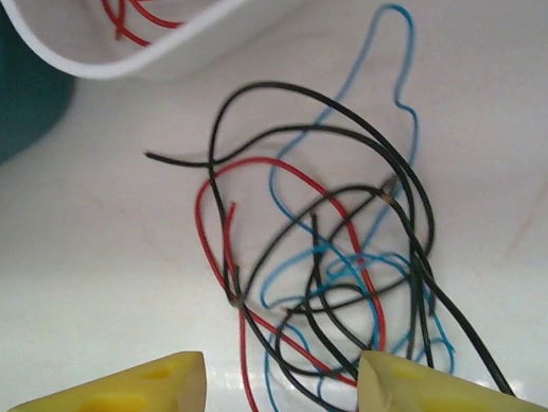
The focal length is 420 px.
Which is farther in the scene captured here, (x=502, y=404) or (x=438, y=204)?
(x=438, y=204)

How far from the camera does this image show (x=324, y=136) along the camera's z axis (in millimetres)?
221

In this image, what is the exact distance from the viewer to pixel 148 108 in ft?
0.799

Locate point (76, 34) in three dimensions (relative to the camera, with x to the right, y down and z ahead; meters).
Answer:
(-0.100, -0.087, 0.214)

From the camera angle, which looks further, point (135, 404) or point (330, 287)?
point (330, 287)

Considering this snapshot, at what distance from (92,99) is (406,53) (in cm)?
18.0

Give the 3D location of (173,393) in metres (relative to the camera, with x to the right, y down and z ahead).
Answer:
(-0.017, 0.032, 0.071)

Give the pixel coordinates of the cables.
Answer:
(332, 256)

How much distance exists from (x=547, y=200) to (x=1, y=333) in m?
0.343

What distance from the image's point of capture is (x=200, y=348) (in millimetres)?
248

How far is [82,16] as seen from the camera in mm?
230

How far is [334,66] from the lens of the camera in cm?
21.7

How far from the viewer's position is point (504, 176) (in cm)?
20.3

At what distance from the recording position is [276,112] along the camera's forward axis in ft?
0.742

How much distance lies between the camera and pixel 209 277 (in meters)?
0.243

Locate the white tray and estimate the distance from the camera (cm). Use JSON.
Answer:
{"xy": [152, 59], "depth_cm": 17.4}

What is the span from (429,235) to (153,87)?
17.3cm

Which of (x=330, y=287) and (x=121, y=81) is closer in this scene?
(x=330, y=287)

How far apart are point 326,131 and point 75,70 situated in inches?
4.75
